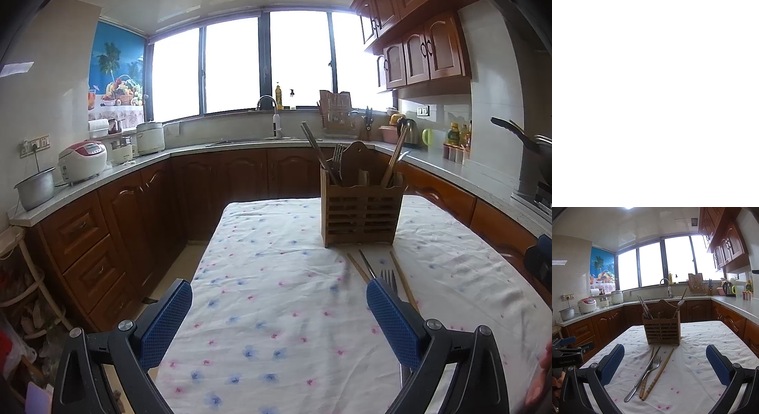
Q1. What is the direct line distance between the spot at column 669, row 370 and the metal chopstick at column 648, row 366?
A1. 64 millimeters

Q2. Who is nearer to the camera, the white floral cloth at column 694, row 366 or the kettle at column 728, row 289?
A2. the white floral cloth

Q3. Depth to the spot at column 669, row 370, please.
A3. 242 millimeters

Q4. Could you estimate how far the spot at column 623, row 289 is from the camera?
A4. 2481 millimeters

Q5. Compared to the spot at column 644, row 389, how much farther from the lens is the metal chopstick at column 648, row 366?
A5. 86 millimeters

